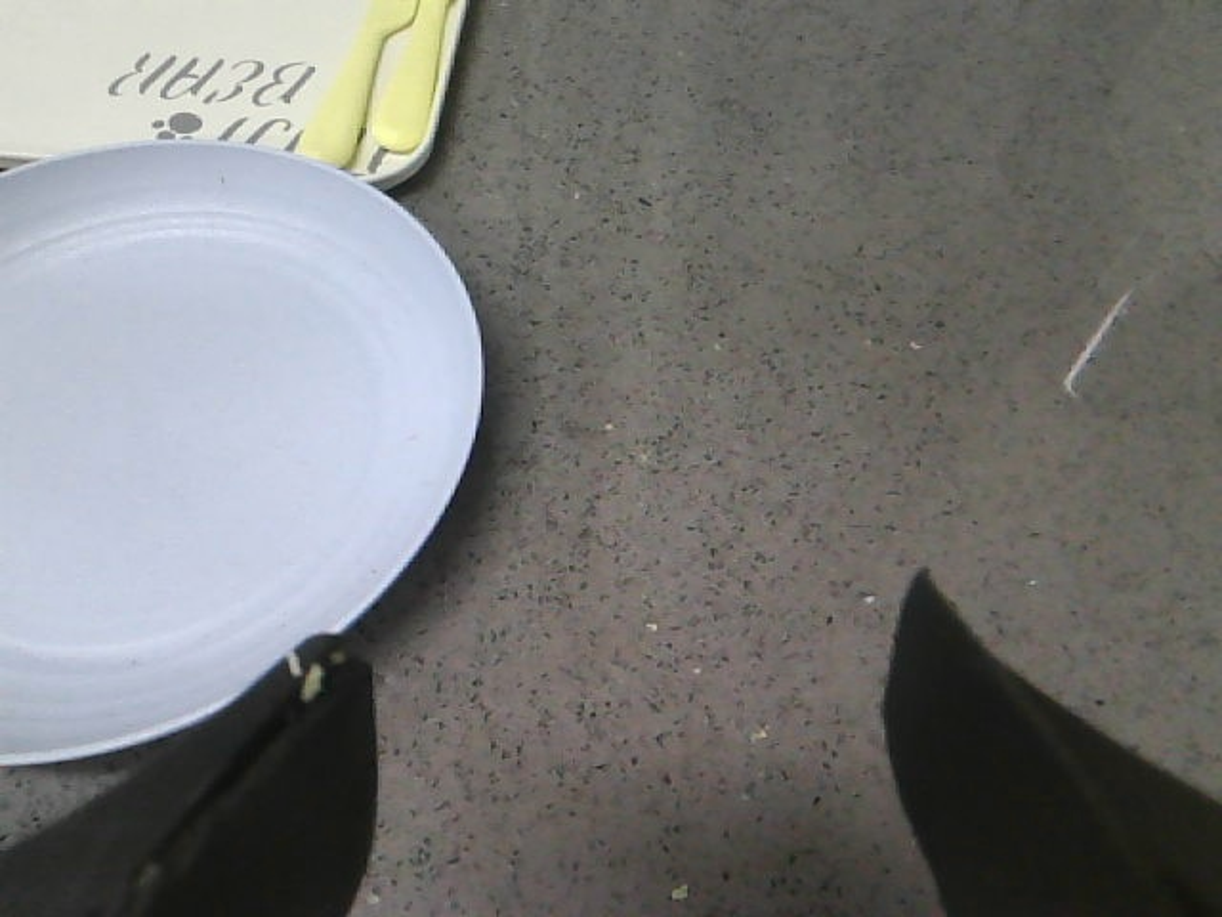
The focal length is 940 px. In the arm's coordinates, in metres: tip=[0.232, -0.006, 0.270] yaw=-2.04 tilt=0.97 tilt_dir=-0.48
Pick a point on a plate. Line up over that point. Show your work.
Plate: at (243, 363)
Spot straight below the gripper: (617, 910)
Offset right in the image ≈ -0.130 m
Offset up in the image ≈ 0.173 m
Image right, in the arm's axes = (cos(yaw), sin(yaw)) = (cos(-2.04), sin(-2.04)) = (-0.452, -0.892)
Image up, in the arm's axes = (-sin(yaw), cos(yaw)) = (0.892, -0.452)
Move = offset right × image right + offset up × image up = -0.130 × (-0.452, -0.892) + 0.173 × (0.892, -0.452) = (0.213, 0.038) m
Goal = tip + move = (0.232, -0.006) + (0.213, 0.038) = (0.445, 0.032) m
Length of the move = √(0.213² + 0.038²) = 0.216 m
Lined up already (within 0.02 m)? 0.216 ≥ 0.02, so no
